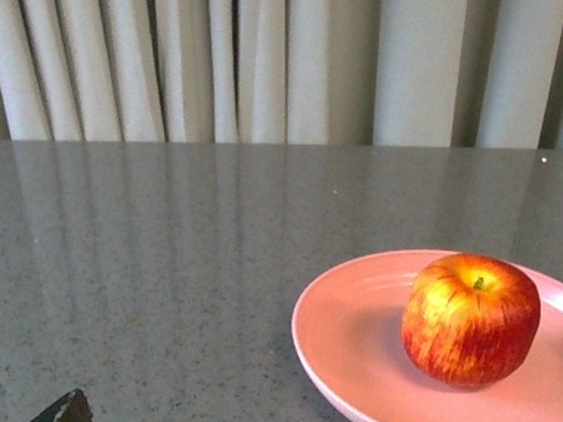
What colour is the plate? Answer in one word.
Pink
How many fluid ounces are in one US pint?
16 fluid ounces
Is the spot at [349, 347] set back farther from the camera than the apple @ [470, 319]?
Yes
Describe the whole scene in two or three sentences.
An apple rests on a plate at the right side of a speckled, glossy grey surface. Pale curtains hang in folds across the background, and the left side of the surface is mostly empty. A small dark object pokes into view at the bottom left edge.
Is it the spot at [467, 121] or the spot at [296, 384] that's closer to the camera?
The spot at [296, 384]
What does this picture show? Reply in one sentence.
A piece of fruit sits on a plate on a speckled countertop, with curtains behind it.
